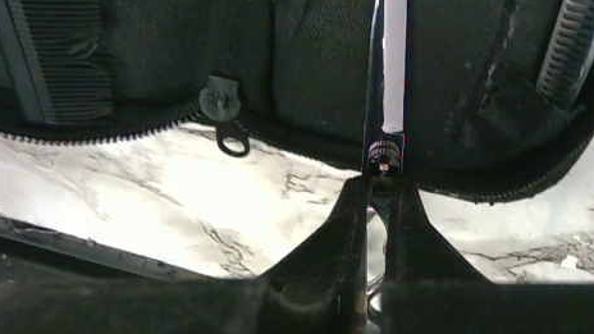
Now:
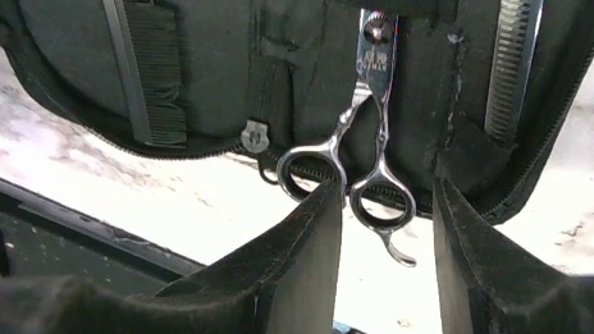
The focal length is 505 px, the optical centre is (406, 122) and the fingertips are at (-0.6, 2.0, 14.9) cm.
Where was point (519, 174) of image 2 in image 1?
[576, 142]
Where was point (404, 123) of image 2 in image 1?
[425, 77]
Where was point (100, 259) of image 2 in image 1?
out of view
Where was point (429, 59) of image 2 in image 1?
out of view
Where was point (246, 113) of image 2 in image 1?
[205, 65]
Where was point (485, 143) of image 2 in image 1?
[538, 104]
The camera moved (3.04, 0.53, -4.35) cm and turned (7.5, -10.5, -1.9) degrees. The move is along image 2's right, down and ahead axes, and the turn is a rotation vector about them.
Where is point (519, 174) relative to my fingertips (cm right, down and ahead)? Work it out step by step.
In image 1: (576, 142)
Lens distortion: small
With the camera's turn undone = (576, 142) rotated by (-7.5, 10.5, 1.9) degrees = (689, 222)
Parallax in x = 689 - 519 = 170 px
Pixels from centre = 689 - 406 = 283 px
Depth = (focal length * move right - pixels from centre * move ahead) / parallax = (505 * 3.04 - 283 * (-4.35)) / 170 = (1535.2 - (-1231.05)) / 170 = 2766.25 / 170 = 16.3 cm
Right of the camera = (x - centre x) * depth / focal length = (519 - 406) * 16.3 / 505 = 3.6 cm
Down from the camera = (y - centre y) * depth / focal length = (174 - 122) * 16.3 / 505 = 1.7 cm
From the fingertips = (right, down, depth) - fingertips = (3.6, 1.7, 16.3) - (-0.6, 2.0, 14.9) = (4.2, -0.3, 1.4) cm
Between the fingers? maybe
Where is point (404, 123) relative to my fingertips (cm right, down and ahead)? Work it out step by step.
In image 1: (425, 77)
Lens distortion: small
With the camera's turn undone = (425, 77) rotated by (-7.5, 10.5, 1.9) degrees = (520, 145)
Parallax in x = 520 - 404 = 116 px
Pixels from centre = 520 - 406 = 114 px
Depth = (focal length * move right - pixels from centre * move ahead) / parallax = (505 * 3.04 - 114 * (-4.35)) / 116 = (1535.2 - (-495.9)) / 116 = 2031.1 / 116 = 17.5 cm
Right of the camera = (x - centre x) * depth / focal length = (404 - 406) * 17.5 / 505 = -0.1 cm
Down from the camera = (y - centre y) * depth / focal length = (123 - 122) * 17.5 / 505 = 0.0 cm
From the fingertips = (right, down, depth) - fingertips = (-0.1, 0.0, 17.5) - (-0.6, 2.0, 14.9) = (0.5, -2.0, 2.6) cm
Between the fingers? no
